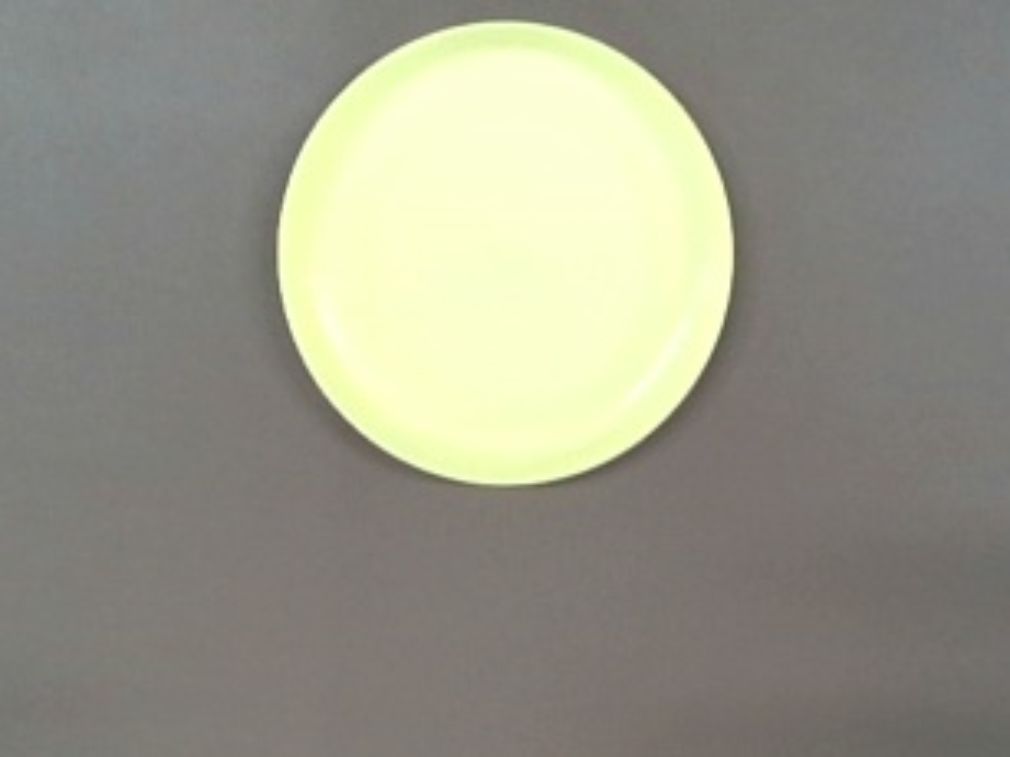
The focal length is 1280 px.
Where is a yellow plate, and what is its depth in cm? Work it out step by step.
Location: (505, 255)
Opposite edges: (506, 24), (506, 485)
Size in the image = 485 - 24 = 461 px
True size ≈ 18.5 cm
Depth = focal length · true size / size in the image = 1280 · 18.5 / 461 = 51.4 cm
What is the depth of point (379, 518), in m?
0.556
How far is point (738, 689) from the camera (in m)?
0.571
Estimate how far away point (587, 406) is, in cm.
53.9
